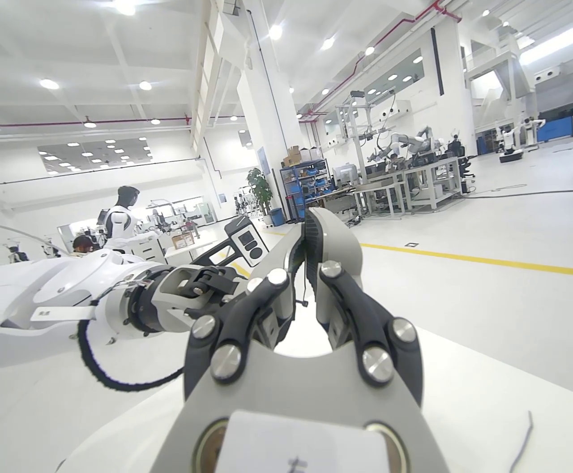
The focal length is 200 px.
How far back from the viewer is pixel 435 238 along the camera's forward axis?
244.0cm

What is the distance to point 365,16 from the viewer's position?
395.2 centimetres

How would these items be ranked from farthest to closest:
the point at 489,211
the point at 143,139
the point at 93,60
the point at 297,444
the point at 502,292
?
1. the point at 143,139
2. the point at 93,60
3. the point at 489,211
4. the point at 502,292
5. the point at 297,444

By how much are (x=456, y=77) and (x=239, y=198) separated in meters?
6.28

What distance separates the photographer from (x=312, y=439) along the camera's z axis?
4.4cm

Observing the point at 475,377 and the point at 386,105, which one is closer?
the point at 475,377

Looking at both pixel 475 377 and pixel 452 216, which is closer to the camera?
pixel 475 377

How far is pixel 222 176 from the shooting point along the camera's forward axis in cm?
617.9

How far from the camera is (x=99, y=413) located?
1209mm

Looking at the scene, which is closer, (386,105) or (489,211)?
(489,211)

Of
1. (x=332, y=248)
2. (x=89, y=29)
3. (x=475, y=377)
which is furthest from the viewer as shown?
(x=89, y=29)

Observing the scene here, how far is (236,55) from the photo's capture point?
3.36 meters

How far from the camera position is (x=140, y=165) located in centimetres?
570.7

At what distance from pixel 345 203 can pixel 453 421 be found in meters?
4.33

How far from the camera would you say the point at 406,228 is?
3012 mm

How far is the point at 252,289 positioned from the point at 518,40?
7649mm

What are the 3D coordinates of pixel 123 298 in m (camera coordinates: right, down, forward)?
(-0.175, 0.075, 0.194)

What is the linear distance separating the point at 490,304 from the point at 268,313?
1806 millimetres

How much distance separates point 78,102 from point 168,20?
3.12m

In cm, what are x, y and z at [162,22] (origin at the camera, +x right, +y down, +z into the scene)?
(-241.1, -339.9, 340.6)

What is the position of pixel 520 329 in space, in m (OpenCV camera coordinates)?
(1.193, 0.596, 1.094)

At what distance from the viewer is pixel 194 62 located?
4359 mm

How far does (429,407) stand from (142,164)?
7521 mm
